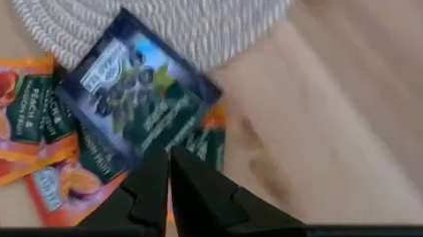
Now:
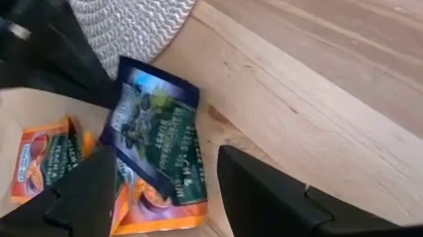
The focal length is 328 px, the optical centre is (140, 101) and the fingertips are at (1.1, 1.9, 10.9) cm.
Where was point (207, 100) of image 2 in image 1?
[244, 112]
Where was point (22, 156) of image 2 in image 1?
out of view
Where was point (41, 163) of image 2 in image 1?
[8, 107]
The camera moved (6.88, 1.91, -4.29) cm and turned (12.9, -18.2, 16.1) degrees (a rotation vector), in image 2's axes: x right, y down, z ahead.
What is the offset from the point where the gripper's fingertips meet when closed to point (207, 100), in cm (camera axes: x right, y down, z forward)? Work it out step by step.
Same point in image 1: (244, 112)
Lens distortion: small
With the camera's turn undone = (244, 112) rotated by (-12.9, 18.2, -16.1) degrees = (390, 143)
Shift in x = 390 - 207 = 183 px
Pixels from centre = 390 - 140 = 250 px
Depth = (focal length * move right - pixels from centre * move ahead) / shift = (328 * 6.88 - 250 * (-4.29)) / 183 = (2256.64 - (-1072.5)) / 183 = 3329.14 / 183 = 18.2 cm
Right of the camera = (x - centre x) * depth / focal length = (207 - 140) * 18.2 / 328 = 3.7 cm
Down from the camera = (y - centre y) * depth / focal length = (100 - 101) * 18.2 / 328 = -0.1 cm
Offset = (right, down, depth) - fingertips = (3.7, -0.1, 18.2) - (1.1, 1.9, 10.9) = (2.6, -2.0, 7.3) cm
Is that point where the fingertips would close? no
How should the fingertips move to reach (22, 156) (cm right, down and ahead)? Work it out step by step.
Same point in image 1: out of view, so can't triangulate
Estimated depth ~ 28.0 cm
Right of the camera = (x - centre x) * depth / focal length = (22 - 140) * 28.0 / 328 = -10.1 cm
Down from the camera = (y - centre y) * depth / focal length = (156 - 101) * 28.0 / 328 = 4.7 cm
Offset = (right, down, depth) - fingertips = (-10.1, 4.7, 28.0) - (1.1, 1.9, 10.9) = (-11.2, 2.8, 17.1) cm
Is that point where the fingertips would close? no
